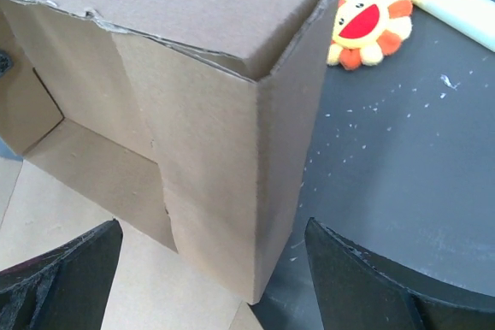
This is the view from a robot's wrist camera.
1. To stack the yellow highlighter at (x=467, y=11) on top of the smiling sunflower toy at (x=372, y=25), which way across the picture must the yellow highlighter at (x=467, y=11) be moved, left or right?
left
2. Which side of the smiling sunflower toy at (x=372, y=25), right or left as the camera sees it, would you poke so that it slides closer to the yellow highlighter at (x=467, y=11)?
left
